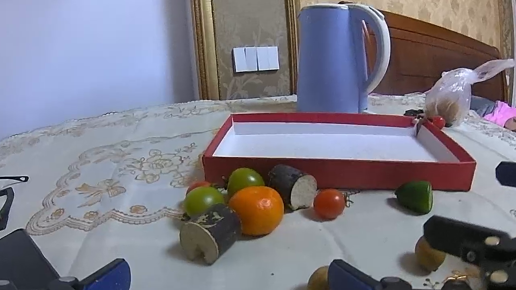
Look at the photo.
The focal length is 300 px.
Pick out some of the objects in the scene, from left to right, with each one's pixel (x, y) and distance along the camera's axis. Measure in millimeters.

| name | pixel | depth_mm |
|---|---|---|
| green tomato | [198, 200] | 246 |
| dark brown yam piece | [209, 234] | 199 |
| green tomato | [240, 178] | 273 |
| orange tangerine | [260, 209] | 229 |
| dark brown yam piece | [297, 189] | 260 |
| red cherry tomato | [329, 204] | 247 |
| blue electric kettle | [333, 77] | 510 |
| red white box lid | [359, 151] | 383 |
| brown round fruit | [430, 259] | 172 |
| clear plastic bag | [449, 98] | 461 |

